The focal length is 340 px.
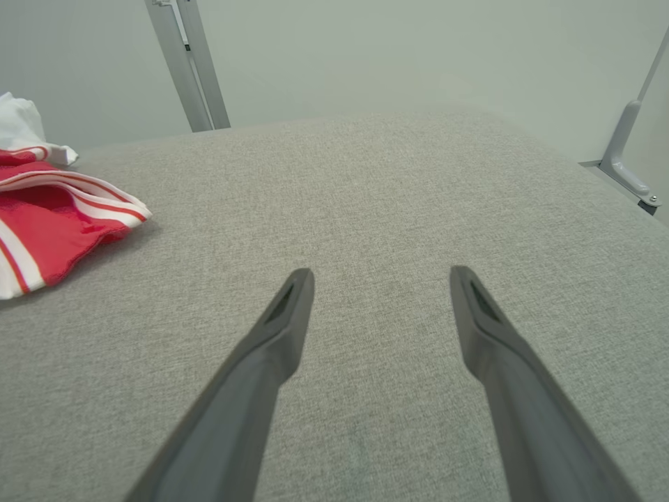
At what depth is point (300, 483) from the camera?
142 millimetres

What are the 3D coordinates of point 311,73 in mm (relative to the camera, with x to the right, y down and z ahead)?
(-45, -343, 667)

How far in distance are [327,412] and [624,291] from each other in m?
0.195

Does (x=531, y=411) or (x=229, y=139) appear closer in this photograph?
(x=531, y=411)

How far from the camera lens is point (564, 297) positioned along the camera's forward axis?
196 mm

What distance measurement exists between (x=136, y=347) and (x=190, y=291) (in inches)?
1.59

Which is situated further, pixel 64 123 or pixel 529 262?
pixel 64 123

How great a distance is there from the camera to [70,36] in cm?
57.4

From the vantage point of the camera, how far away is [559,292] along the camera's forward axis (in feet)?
0.650

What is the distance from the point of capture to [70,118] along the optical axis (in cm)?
65.4

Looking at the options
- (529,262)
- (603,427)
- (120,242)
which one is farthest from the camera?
(120,242)

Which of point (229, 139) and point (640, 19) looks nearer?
point (229, 139)

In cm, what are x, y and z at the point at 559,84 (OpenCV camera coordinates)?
(52.1, -38.8, 74.0)

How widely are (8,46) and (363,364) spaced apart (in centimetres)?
77.3

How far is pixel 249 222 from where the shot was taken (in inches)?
10.22

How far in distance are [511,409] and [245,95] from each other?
0.729m

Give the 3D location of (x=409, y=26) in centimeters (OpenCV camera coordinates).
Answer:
(14.1, -42.6, 63.3)

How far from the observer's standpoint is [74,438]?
16.0 centimetres

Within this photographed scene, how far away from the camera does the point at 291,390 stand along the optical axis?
0.168m

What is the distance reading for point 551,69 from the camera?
2.345ft

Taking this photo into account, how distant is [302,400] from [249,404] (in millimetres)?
105

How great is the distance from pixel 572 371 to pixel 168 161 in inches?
14.39

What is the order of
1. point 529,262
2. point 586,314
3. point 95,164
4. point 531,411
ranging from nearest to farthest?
point 531,411
point 586,314
point 529,262
point 95,164
